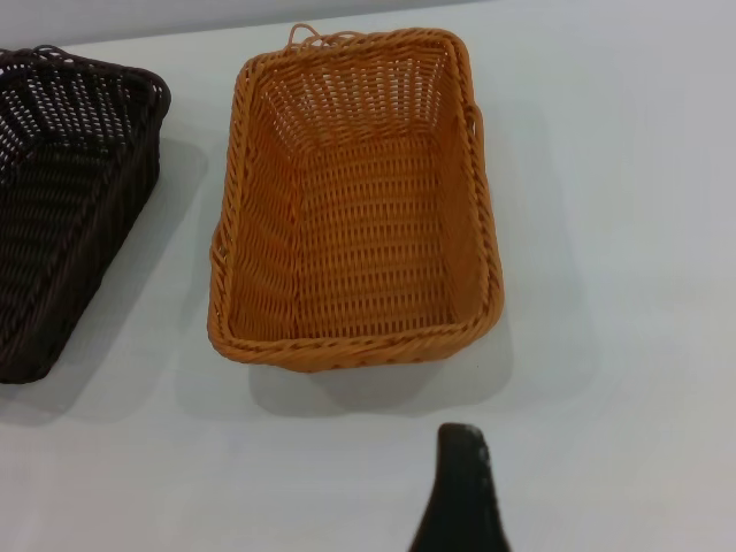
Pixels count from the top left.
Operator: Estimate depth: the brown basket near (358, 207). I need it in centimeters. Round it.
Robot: 59 centimeters
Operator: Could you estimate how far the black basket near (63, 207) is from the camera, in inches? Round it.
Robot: 25 inches
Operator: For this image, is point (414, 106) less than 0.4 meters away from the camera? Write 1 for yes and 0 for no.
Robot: 0
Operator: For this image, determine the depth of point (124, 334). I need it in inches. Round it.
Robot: 23 inches
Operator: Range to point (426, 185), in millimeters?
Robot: 589 millimeters
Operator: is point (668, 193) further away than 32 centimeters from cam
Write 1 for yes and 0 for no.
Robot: 1
